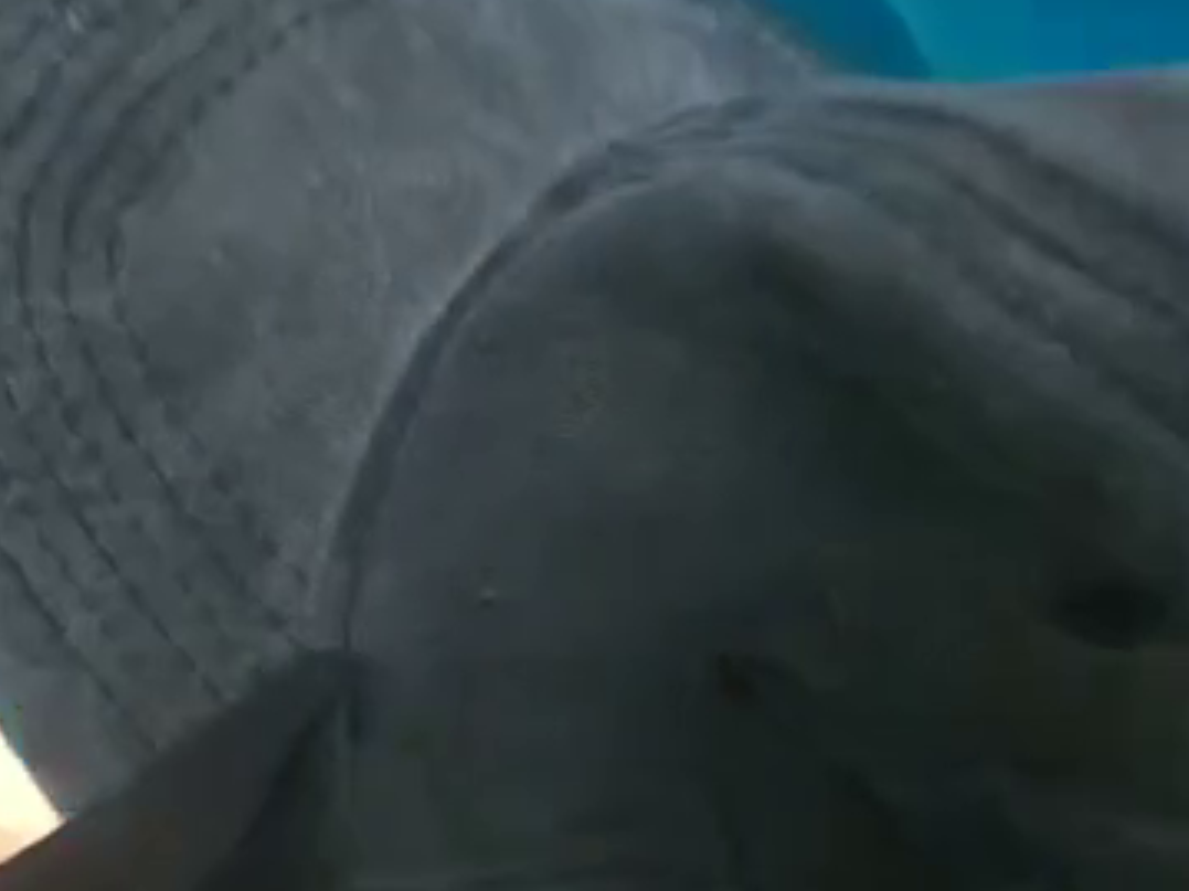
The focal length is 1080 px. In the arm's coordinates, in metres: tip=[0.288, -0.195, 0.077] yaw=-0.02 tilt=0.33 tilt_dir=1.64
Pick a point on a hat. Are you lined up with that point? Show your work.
Hat: at (713, 574)
Where the gripper would land: (536, 680)
Gap right in the image ~ 0.020 m
Gap up in the image ~ 0.011 m
Image right, in the arm's axes = (cos(yaw), sin(yaw)) = (cos(-0.02), sin(-0.02)) = (1.000, -0.020)
Image up, in the arm's axes = (-sin(yaw), cos(yaw)) = (0.020, 1.000)
Move = gap right * image right + gap up * image up = 0.020 * (1.000, -0.020) + 0.011 * (0.020, 1.000) = (0.020, 0.011) m
Goal = tip + move = (0.288, -0.195) + (0.020, 0.011) = (0.308, -0.184) m
Distance to move = sqrt(0.020**2 + 0.011**2) = 0.023 m
Lined up (within 0.02 m)? 0.023 >= 0.02, so no
